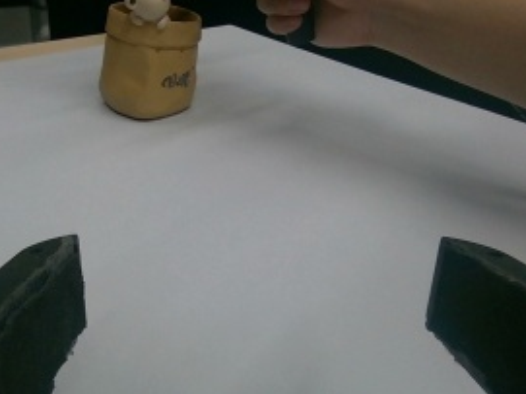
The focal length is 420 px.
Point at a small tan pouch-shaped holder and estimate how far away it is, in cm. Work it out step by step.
Location: (148, 61)
Edges: (143, 119), (154, 24)
Apparent span = √((154 − 143)² + (119 − 24)²) = 96 px
Real span ≈ 7.2 cm
Distance from the camera = focal length × real span ÷ apparent span = 420 × 7.2 ÷ 96 = 31.5 cm
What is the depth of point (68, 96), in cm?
36.9
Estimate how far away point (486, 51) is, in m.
0.285
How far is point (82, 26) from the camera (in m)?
1.825
